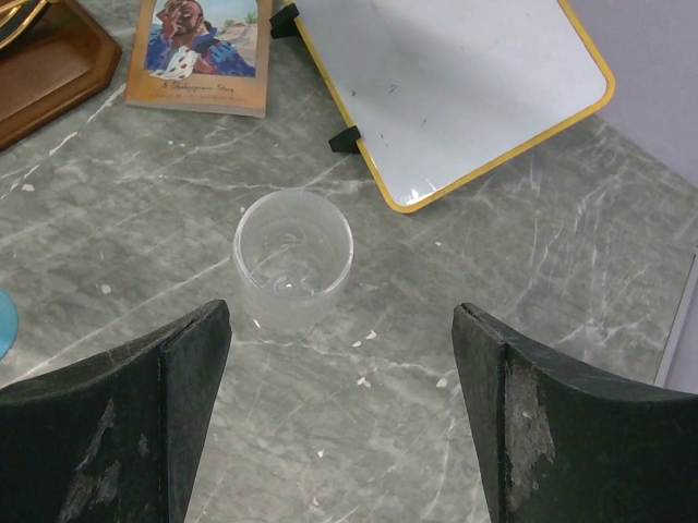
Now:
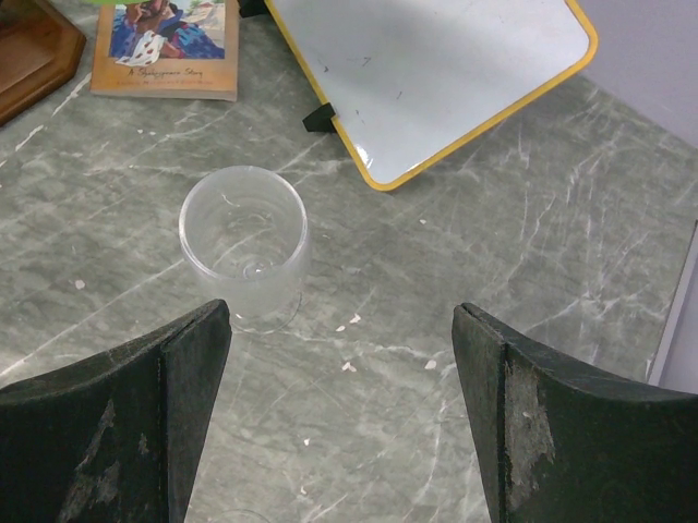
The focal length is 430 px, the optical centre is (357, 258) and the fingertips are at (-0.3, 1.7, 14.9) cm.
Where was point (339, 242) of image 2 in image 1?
[358, 259]
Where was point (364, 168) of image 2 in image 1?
[386, 190]
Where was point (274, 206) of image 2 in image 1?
[318, 228]
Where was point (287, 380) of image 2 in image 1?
[304, 392]
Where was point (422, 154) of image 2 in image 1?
[443, 180]
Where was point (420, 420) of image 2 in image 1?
[430, 436]
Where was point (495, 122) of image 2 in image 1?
[515, 154]
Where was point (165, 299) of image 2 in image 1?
[188, 307]
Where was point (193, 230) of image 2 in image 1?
[247, 245]
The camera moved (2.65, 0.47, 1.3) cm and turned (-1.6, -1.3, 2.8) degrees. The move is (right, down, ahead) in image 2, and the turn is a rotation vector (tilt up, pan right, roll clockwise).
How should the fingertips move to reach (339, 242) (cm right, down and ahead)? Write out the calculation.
Match in image 1: (358, 259)
Lens distortion: small
With the camera's turn undone = (358, 259) rotated by (1.6, 1.3, -2.8) degrees = (368, 247)
Parallax in x = 368 - 339 = 29 px
Pixels from centre = 368 - 357 = 11 px
Depth = (focal length · move right - pixels from centre · move ahead) / parallax = (430 · 2.65 - 11 · 1.3) / 29 = (1139.5 - 14.3) / 29 = 1125.2 / 29 = 38.8 cm
Right of the camera = (x - centre x) · depth / focal length = (339 - 357) · 38.8 / 430 = -1.6 cm
Down from the camera = (y - centre y) · depth / focal length = (242 - 258) · 38.8 / 430 = -1.4 cm
From the fingertips = (right, down, depth) - fingertips = (-1.6, -1.4, 38.8) - (-0.3, 1.7, 14.9) = (-1.3, -3.1, 23.9) cm
Would closing now pinch that exact spot? no
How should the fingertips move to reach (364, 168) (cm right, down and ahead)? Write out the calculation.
Match in image 1: (386, 190)
Lens distortion: small
With the camera's turn undone = (386, 190) rotated by (1.6, 1.3, -2.8) degrees = (392, 176)
Parallax in x = 392 - 364 = 28 px
Pixels from centre = 392 - 357 = 35 px
Depth = (focal length · move right - pixels from centre · move ahead) / parallax = (430 · 2.65 - 35 · 1.3) / 28 = (1139.5 - 45.5) / 28 = 1094 / 28 = 39.1 cm
Right of the camera = (x - centre x) · depth / focal length = (364 - 357) · 39.1 / 430 = 0.6 cm
Down from the camera = (y - centre y) · depth / focal length = (168 - 258) · 39.1 / 430 = -8.2 cm
From the fingertips = (right, down, depth) - fingertips = (0.6, -8.2, 39.1) - (-0.3, 1.7, 14.9) = (0.9, -9.9, 24.2) cm
Would closing now pinch that exact spot? no
